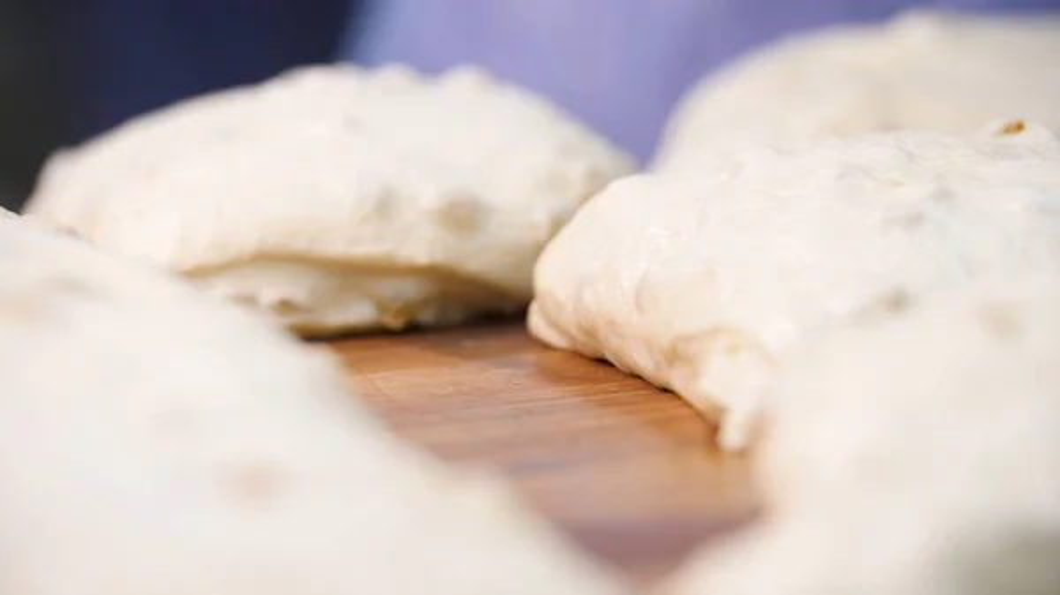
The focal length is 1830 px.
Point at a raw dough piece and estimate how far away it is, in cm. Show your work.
Pixel: (341, 193)
Opposite edges: (34, 198), (628, 166)
Span in pixels = √((628 - 34)² + (198 - 166)²) = 595 px
Real span ≈ 11.0 cm
Distance = focal length × real span / span in pixels = 1830 × 11.0 / 595 = 33.8 cm
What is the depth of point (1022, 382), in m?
0.214
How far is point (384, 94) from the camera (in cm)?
36.9
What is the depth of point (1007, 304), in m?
0.220
